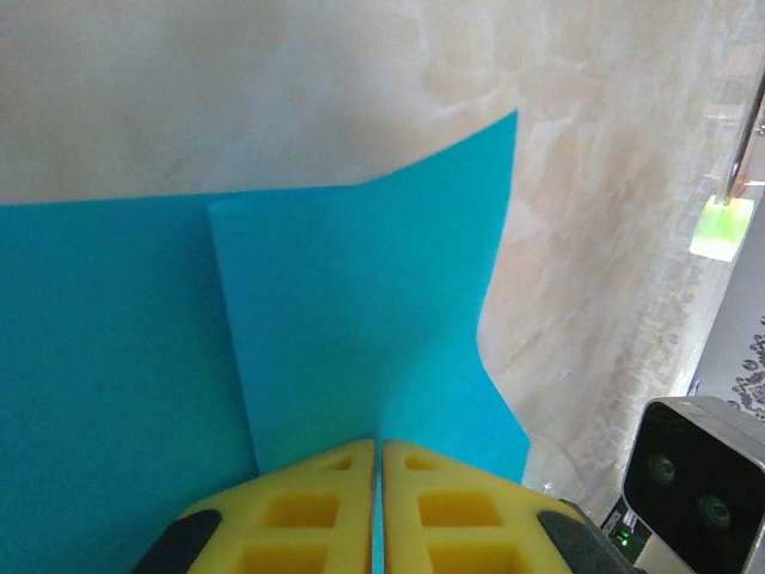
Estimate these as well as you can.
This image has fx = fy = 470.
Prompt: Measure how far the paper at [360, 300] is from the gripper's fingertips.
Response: About 36 mm.

